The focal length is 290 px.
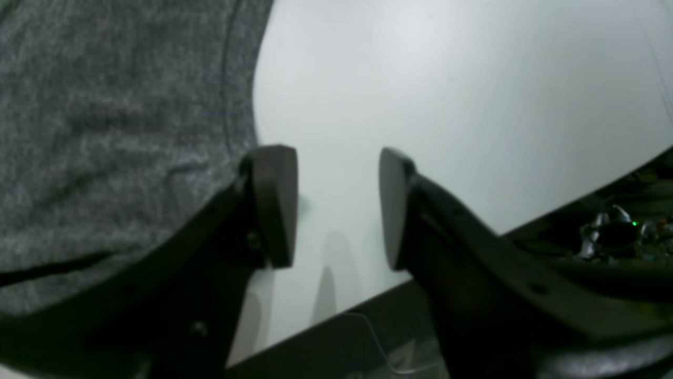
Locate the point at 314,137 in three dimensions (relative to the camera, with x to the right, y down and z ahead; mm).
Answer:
(-15, -34, 190)

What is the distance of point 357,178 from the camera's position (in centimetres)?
19.4

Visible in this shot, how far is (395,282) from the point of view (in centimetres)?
19.3

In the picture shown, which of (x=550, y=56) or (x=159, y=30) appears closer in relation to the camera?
(x=159, y=30)

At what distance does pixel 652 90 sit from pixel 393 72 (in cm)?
32.4

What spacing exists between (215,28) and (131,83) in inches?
2.35

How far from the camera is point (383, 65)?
20.7cm

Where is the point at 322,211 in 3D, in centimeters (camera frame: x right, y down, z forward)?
(-0.9, 1.4, 18.6)

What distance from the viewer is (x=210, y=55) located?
0.578 ft

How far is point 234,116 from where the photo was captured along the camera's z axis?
0.586 feet

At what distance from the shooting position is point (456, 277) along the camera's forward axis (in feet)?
0.222

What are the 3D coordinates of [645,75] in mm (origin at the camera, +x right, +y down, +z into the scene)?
(338, -126, 308)

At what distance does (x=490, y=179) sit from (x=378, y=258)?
111 mm

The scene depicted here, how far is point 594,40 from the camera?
283 millimetres

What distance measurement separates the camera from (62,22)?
0.160 meters

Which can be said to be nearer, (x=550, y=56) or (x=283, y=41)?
(x=283, y=41)

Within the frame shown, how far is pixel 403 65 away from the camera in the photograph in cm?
21.1

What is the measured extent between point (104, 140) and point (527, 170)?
29.5cm

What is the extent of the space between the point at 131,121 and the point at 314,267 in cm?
13.5

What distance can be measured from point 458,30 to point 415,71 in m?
0.055

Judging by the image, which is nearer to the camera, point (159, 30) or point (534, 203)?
point (159, 30)
